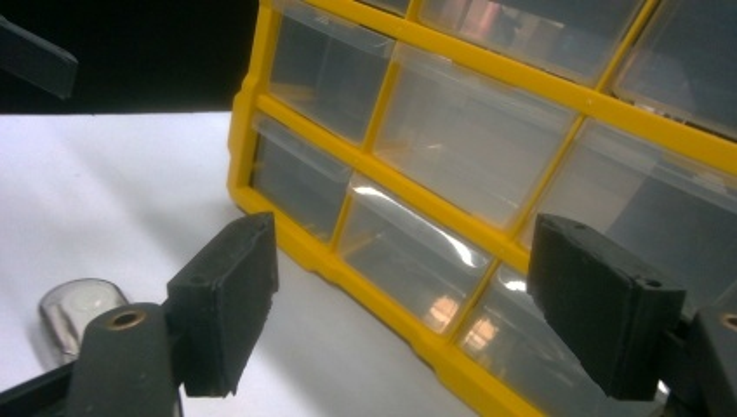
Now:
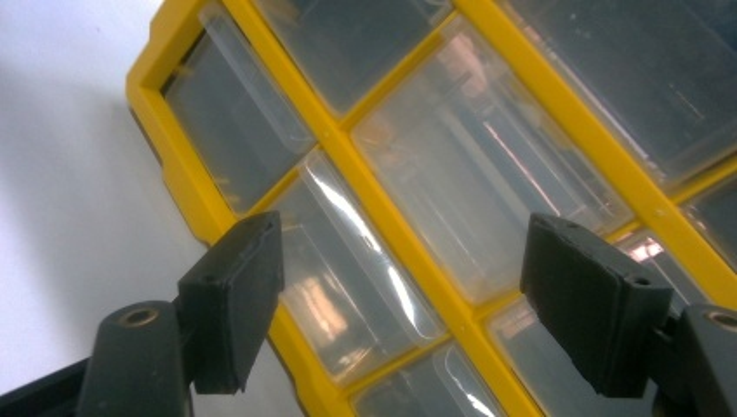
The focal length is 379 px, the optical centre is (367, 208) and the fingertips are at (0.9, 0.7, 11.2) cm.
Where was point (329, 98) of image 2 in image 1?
[350, 136]
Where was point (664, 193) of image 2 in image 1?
[586, 86]
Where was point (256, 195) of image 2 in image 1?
[333, 225]
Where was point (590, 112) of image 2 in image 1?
[509, 59]
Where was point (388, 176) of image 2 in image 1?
[411, 170]
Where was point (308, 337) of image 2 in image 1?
[410, 311]
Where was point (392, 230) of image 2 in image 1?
[431, 207]
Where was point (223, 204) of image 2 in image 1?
[315, 240]
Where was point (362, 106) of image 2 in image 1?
[371, 130]
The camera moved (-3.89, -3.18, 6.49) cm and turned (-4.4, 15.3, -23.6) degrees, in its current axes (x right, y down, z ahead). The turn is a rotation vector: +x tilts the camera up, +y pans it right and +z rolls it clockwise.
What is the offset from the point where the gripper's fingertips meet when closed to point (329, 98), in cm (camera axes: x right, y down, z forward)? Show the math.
Match in image 1: (350, 136)
Lens distortion: small
Without the rotation = (350, 136) rotated by (4.4, -15.3, 23.6) degrees = (286, 80)
Parallax in x = 286 - 329 = -43 px
Pixels from centre = 286 - 367 = -81 px
Depth = (focal length · move right - pixels from centre · move ahead) / parallax = (379 · (-3.89) - (-81) · 6.49) / (-43) = (-1474.31 - (-525.69)) / (-43) = -948.62 / (-43) = 22.1 cm
Right of the camera = (x - centre x) · depth / focal length = (329 - 367) · 22.1 / 379 = -2.2 cm
Down from the camera = (y - centre y) · depth / focal length = (98 - 208) · 22.1 / 379 = -6.4 cm
From the fingertips = (right, down, depth) - fingertips = (-2.2, -6.4, 22.1) - (0.9, 0.7, 11.2) = (-3.1, -7.1, 10.9) cm
Would the fingertips close on that exact spot? no
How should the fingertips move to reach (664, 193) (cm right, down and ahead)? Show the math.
Match in image 1: (586, 86)
Lens distortion: small
Without the rotation = (586, 86) rotated by (4.4, -15.3, 23.6) degrees = (503, 140)
Parallax in x = 503 - 664 = -161 px
Pixels from centre = 503 - 367 = 136 px
Depth = (focal length · move right - pixels from centre · move ahead) / parallax = (379 · (-3.89) - 136 · 6.49) / (-161) = (-1474.31 - 882.64) / (-161) = -2356.95 / (-161) = 14.6 cm
Right of the camera ≈ 11.6 cm
Down from the camera ≈ -0.6 cm
From the fingertips = (right, down, depth) - fingertips = (11.6, -0.6, 14.6) - (0.9, 0.7, 11.2) = (10.7, -1.3, 3.4) cm
Would the fingertips close on that exact spot? no
